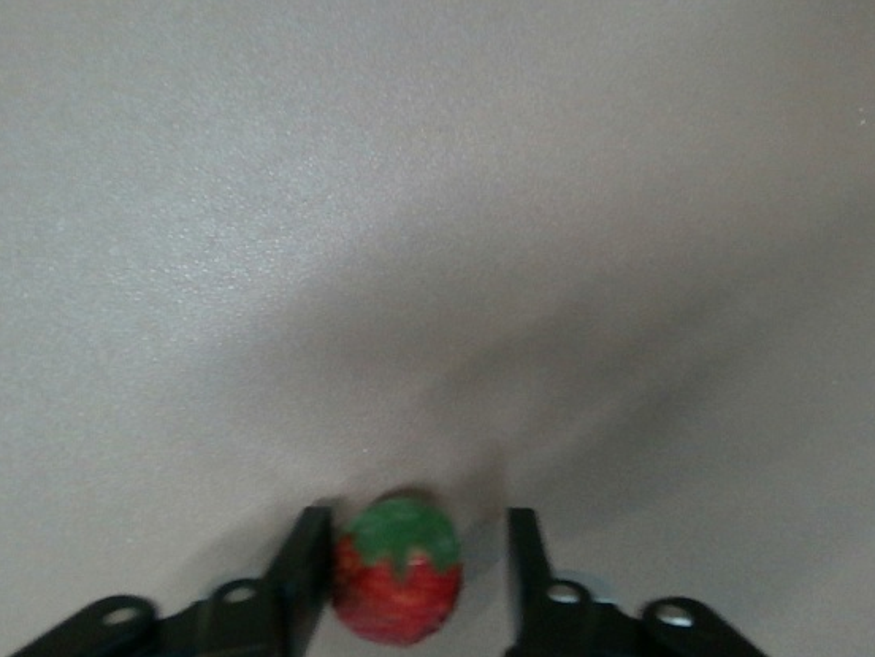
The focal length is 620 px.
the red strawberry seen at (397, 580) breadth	3 cm
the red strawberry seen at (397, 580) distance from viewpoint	14 cm
